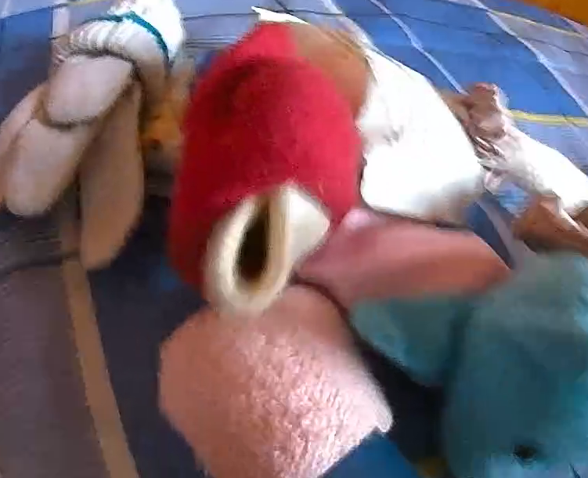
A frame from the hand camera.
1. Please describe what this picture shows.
The picture shows a somewhat blurred group of soft-looking items in red, pink, white and teal resting on a blue patterned cloth.
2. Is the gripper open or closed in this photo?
This cannot be determined, as no gripper is clearly visible in the photo.
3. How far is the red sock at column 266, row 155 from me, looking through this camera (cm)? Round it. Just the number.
11
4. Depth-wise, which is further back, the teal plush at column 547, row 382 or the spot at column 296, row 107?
spot at column 296, row 107
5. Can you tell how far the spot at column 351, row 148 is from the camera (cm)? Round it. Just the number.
12
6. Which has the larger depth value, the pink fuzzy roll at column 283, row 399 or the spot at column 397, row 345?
spot at column 397, row 345
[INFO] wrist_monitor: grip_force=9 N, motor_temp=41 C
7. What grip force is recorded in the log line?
The recorded grip force is 9 N.
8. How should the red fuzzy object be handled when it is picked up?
It appears soft, so it should be grasped gently around its body with light, even pressure.
